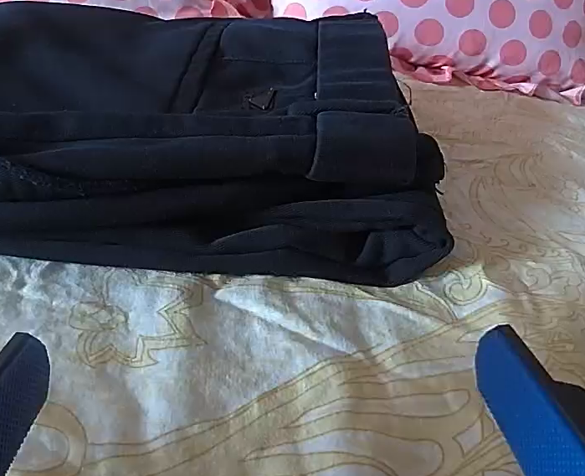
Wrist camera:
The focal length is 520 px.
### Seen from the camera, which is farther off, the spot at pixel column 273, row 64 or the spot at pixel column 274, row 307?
The spot at pixel column 273, row 64

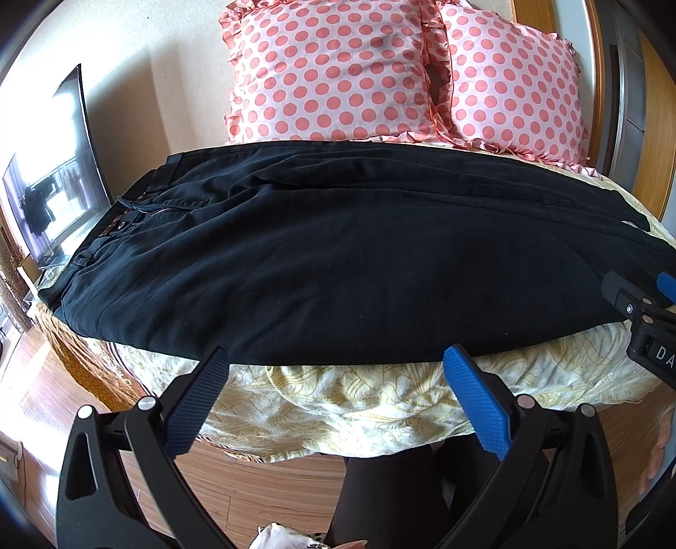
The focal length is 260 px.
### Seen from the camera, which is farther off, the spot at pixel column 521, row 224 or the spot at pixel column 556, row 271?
The spot at pixel column 521, row 224

